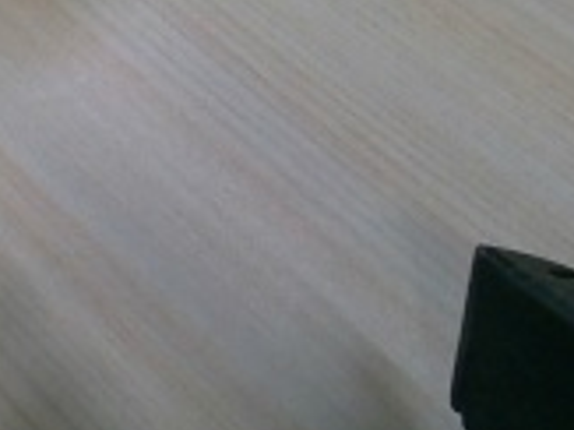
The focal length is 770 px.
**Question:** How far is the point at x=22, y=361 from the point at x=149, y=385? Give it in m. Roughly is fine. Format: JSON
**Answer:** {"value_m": 0.02}

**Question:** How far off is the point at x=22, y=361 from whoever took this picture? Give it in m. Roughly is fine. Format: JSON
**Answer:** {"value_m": 0.11}

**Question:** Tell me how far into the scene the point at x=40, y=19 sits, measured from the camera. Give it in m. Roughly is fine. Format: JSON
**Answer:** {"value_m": 0.14}

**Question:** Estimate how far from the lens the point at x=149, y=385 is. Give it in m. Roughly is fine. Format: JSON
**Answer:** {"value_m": 0.12}

